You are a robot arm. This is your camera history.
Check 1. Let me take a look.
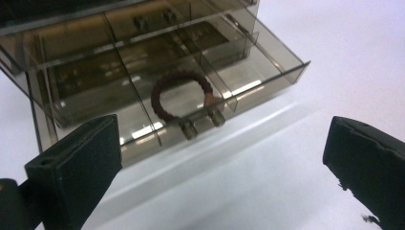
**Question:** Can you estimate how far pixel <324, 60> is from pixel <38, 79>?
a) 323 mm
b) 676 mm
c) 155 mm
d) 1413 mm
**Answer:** a

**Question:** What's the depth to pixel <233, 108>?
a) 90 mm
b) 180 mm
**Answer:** b

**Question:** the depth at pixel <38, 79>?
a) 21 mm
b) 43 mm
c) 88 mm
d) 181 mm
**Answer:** d

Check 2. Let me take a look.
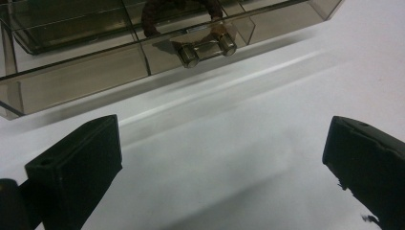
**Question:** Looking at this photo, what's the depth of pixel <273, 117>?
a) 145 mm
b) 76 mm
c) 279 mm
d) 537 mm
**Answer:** a

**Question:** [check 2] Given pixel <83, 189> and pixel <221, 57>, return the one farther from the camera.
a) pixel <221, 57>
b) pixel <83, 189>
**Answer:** a

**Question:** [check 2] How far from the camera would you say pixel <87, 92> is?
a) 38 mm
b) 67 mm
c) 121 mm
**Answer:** c

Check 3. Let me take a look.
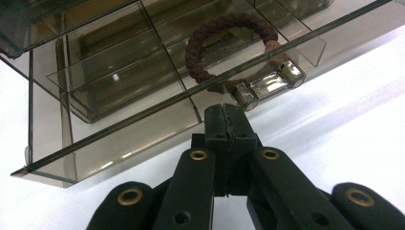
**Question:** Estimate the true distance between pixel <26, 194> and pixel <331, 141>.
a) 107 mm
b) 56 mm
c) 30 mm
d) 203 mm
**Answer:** d

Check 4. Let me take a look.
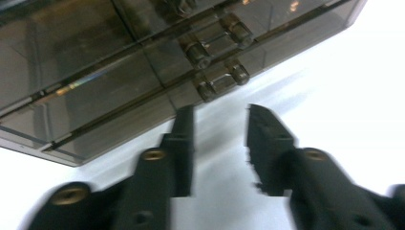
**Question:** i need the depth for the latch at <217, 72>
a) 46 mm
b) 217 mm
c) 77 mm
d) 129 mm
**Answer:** d

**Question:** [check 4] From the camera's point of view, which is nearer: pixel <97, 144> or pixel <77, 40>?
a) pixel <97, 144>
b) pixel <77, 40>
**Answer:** b

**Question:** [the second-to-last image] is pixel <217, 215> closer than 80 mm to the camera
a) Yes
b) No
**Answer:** b

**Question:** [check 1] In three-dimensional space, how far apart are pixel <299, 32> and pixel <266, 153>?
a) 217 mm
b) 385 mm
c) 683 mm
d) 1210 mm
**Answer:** a

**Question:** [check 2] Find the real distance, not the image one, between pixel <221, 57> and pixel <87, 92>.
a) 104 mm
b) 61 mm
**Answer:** a

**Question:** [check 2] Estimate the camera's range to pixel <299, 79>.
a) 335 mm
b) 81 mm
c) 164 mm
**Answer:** c

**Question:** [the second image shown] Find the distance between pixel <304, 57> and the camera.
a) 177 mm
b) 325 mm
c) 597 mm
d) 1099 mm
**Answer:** a

